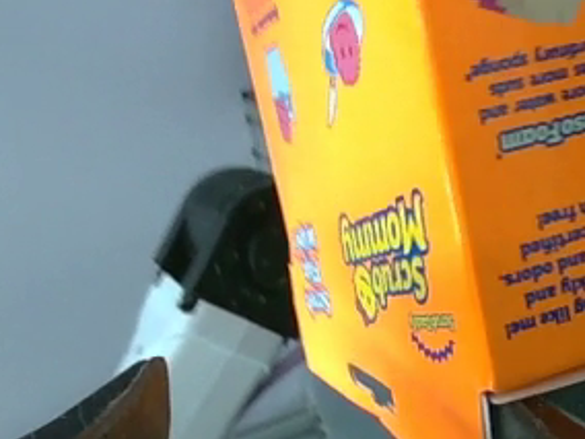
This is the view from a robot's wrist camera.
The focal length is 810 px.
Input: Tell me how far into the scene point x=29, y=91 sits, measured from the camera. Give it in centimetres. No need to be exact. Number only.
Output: 63
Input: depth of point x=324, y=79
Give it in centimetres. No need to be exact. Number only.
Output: 15
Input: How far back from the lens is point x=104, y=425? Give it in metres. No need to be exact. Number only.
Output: 0.11
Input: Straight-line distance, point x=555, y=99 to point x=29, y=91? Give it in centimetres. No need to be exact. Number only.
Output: 57
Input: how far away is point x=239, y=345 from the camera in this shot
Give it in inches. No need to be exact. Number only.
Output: 15
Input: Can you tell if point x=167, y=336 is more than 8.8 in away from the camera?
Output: Yes.
